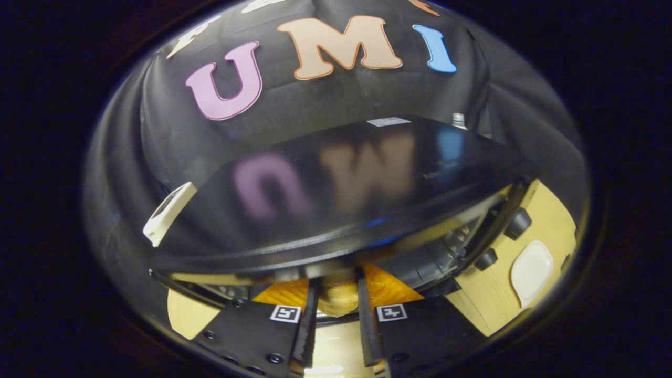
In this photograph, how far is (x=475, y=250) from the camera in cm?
13.1

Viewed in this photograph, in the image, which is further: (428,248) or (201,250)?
(428,248)

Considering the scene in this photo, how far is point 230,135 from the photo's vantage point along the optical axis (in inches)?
17.32

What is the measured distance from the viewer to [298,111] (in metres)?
0.439

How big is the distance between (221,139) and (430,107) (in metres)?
0.739

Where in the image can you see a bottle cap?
(459, 119)

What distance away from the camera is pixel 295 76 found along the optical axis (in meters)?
0.363

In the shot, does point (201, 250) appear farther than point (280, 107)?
No

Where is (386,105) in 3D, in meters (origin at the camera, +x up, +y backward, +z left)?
(0.334, -0.466, -0.149)

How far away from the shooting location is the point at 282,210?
0.268ft

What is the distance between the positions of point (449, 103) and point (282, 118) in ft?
2.052

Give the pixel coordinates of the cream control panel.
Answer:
(546, 247)

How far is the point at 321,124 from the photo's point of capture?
47.8cm

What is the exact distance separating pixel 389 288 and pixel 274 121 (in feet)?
1.746

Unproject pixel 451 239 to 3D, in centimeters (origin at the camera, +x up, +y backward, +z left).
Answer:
(-5.9, -16.7, -13.2)

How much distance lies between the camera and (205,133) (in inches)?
16.03

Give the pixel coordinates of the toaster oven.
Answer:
[336, 199]

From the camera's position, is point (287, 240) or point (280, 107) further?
point (280, 107)

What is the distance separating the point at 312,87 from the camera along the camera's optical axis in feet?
1.306

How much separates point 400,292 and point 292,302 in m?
0.066

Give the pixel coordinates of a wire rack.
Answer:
[446,243]
